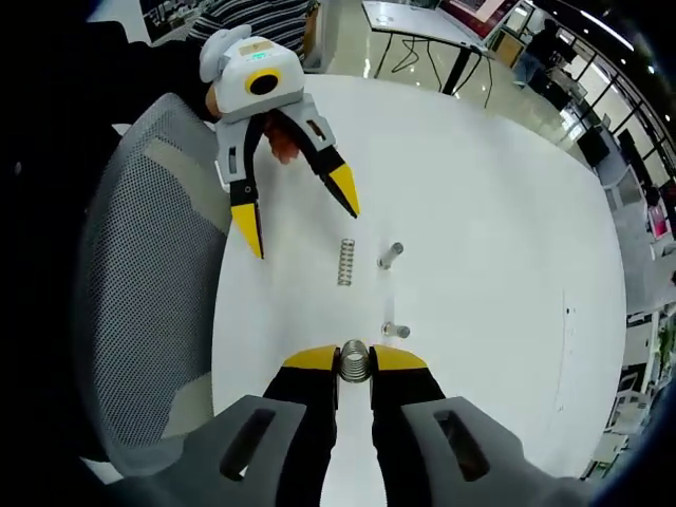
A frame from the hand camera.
Give me the range from the camera to the spot at (475, 180). Measure in cm. No need to be exact. Number only.
32
So how far away from us is the spot at (531, 219) in this picture in cm? No need to be exact. Number only.
31
Depth estimate for the spot at (157, 258), please. Measure in cm. No need to be exact. Number only.
18
Identify whichever of the spot at (414, 207) and the spot at (341, 438) lies farther from the camera.
spot at (414, 207)
Is the separation between the spot at (340, 405) and the camera under 30 centimeters?
Yes
Please report the distance between the lens and the spot at (356, 426). Measure in cm. No need to be exact. Number only.
20
Calculate the distance from the spot at (531, 219) to the spot at (157, 258). Measure in cm. No need to be exact. Number only.
57
